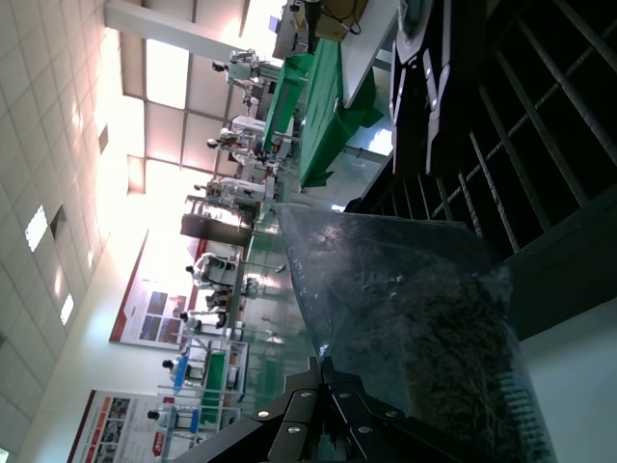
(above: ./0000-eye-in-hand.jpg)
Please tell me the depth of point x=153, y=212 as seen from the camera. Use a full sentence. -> The picture puts point x=153, y=212 at a depth of 832 centimeters.
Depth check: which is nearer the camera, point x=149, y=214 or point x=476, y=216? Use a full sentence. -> Of point x=149, y=214 and point x=476, y=216, the lower depth value goes to point x=476, y=216.
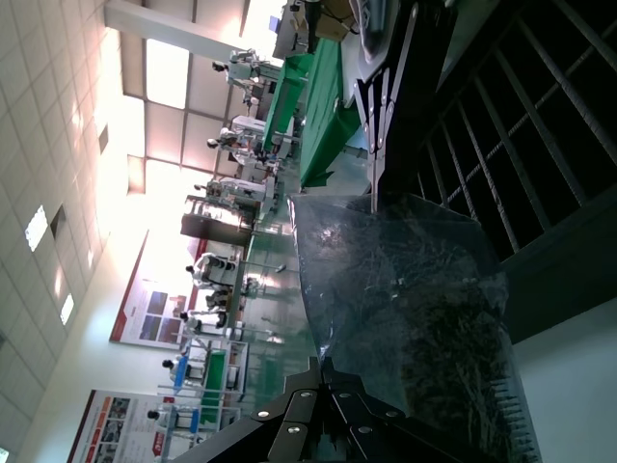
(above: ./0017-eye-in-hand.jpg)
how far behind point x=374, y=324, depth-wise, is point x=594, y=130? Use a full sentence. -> Behind point x=374, y=324, at a greater camera distance, sits point x=594, y=130, by 12 centimeters.
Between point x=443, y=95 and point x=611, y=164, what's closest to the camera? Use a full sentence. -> The nearer to the camera, of point x=443, y=95 and point x=611, y=164, is point x=611, y=164.
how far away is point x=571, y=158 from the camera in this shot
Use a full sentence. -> Measured from the camera, point x=571, y=158 is 32 centimeters away.
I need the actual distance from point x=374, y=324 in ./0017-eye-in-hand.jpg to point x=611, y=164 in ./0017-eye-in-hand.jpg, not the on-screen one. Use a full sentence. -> Point x=374, y=324 in ./0017-eye-in-hand.jpg and point x=611, y=164 in ./0017-eye-in-hand.jpg are 25 centimeters apart.
